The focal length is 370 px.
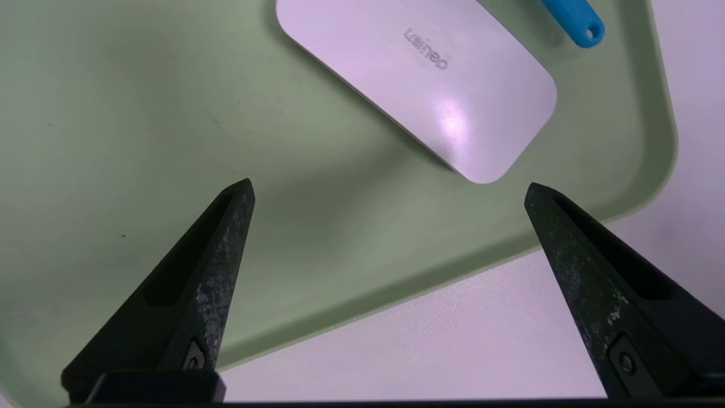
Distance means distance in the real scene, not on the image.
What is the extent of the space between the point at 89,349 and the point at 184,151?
0.141 metres

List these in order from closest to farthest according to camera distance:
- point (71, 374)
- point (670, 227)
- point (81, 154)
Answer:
point (71, 374) → point (81, 154) → point (670, 227)

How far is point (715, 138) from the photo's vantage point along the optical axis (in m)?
0.204

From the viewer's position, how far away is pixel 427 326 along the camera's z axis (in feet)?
0.702

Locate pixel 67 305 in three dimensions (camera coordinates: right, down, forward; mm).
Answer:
(-162, 54, 198)

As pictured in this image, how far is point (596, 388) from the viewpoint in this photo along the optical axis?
0.229 metres

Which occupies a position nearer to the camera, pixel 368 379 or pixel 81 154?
pixel 81 154

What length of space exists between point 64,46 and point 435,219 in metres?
0.206

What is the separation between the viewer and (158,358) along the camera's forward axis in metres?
0.064

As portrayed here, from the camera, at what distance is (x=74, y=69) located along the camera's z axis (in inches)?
7.02

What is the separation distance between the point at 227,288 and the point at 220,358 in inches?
5.47

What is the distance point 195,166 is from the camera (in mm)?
189

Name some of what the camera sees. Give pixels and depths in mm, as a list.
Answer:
- white flat case (418,80): 158 mm
- green tray (170,113): 184 mm

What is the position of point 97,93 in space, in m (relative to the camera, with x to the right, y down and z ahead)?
(-0.132, -0.057, 0.181)

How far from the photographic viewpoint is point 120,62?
17.9 centimetres

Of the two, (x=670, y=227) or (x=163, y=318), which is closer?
(x=163, y=318)

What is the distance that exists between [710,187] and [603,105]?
3.32 inches

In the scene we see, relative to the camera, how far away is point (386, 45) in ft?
0.509
